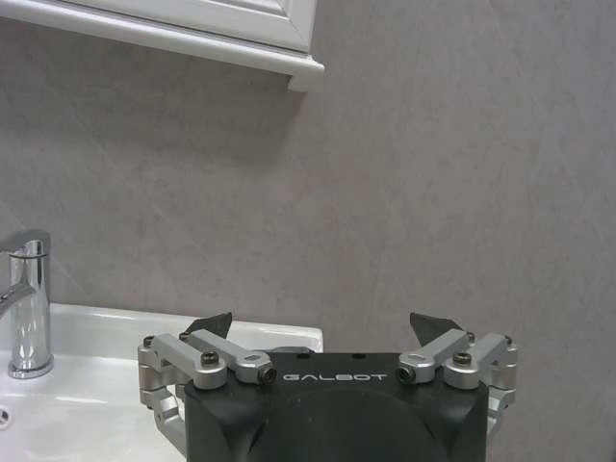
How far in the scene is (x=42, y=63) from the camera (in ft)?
1.616

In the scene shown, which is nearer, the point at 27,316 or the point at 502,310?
the point at 27,316

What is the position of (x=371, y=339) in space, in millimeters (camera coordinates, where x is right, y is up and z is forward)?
(119, -183, 646)

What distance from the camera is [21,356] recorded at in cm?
47.9

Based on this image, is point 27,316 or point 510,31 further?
point 510,31

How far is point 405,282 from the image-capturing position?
63.5 centimetres

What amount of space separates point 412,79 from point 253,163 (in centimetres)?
27.4

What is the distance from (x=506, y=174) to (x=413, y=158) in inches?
6.61

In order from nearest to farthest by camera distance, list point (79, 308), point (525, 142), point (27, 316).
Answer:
point (27, 316)
point (79, 308)
point (525, 142)

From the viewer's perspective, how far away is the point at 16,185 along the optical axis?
516 mm

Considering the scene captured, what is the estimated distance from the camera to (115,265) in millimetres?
557

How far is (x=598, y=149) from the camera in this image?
631mm

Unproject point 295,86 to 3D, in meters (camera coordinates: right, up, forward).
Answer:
(-0.010, 0.208, 0.526)

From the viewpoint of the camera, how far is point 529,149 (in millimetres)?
615

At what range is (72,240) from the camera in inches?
21.28

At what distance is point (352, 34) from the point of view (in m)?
0.543

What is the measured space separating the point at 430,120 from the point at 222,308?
44.2 cm

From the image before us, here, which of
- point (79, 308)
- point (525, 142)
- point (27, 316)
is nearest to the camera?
point (27, 316)

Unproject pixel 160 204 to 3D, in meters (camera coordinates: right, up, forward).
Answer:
(-0.208, 0.043, 0.549)

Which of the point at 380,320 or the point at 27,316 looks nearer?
the point at 27,316

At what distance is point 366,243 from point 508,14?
1.366 feet

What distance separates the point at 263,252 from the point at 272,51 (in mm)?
288

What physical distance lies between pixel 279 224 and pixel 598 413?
0.741 meters
